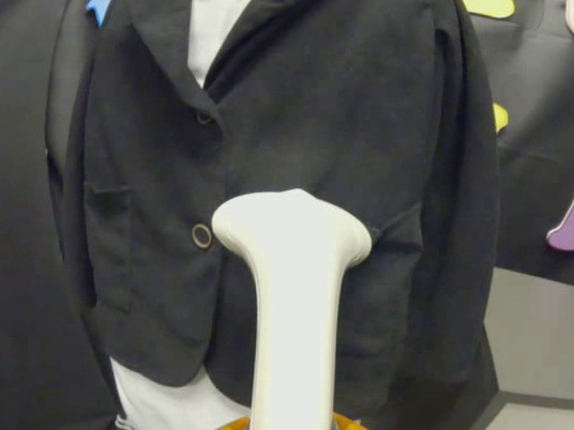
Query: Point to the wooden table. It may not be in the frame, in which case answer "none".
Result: none
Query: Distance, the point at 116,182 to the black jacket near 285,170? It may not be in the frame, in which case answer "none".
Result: Best guess: 18.1 cm.
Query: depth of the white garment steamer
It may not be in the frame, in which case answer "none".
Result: I'd estimate 11.4 cm.
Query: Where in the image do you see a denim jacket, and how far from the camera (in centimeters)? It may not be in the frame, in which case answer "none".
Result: none
